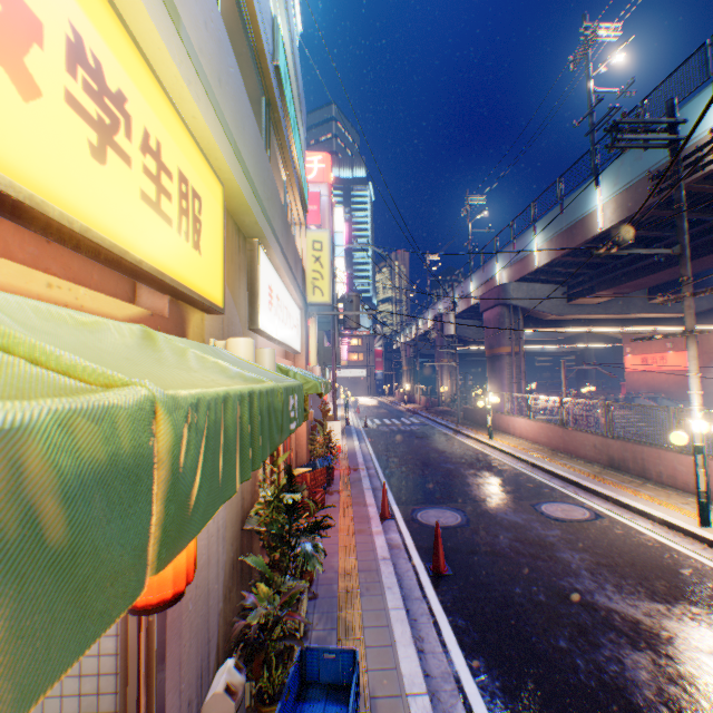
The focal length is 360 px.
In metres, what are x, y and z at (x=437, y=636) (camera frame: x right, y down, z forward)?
(1.07, 3.71, 4.72)

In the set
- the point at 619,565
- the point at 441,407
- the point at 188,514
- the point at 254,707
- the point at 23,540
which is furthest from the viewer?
the point at 441,407

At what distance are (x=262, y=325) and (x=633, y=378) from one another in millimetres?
40024

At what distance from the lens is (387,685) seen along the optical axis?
3756 millimetres

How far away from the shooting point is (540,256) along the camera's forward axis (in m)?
20.0

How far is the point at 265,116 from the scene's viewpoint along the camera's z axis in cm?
638

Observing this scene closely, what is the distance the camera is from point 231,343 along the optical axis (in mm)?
3684

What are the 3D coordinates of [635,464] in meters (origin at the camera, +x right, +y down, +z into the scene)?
(8.59, 3.31, 10.98)

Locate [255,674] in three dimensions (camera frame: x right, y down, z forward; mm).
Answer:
(-851, 2685, 3010)

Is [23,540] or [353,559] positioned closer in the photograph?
[23,540]

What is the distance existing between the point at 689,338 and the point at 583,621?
7.24 metres

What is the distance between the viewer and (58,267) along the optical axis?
80.9 inches

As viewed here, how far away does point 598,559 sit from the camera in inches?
259

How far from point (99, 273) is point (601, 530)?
32.5 ft

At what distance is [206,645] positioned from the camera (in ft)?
11.3

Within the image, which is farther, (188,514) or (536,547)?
(536,547)

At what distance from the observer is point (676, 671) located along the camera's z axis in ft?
13.5

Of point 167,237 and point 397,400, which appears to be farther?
point 397,400

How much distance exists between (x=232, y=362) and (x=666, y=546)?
355 inches

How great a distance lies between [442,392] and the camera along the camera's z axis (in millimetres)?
36219

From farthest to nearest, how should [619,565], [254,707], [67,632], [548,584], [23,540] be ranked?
[619,565] > [548,584] > [254,707] > [67,632] > [23,540]

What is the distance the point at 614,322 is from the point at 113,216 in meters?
29.9

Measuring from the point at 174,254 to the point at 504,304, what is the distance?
77.9 feet
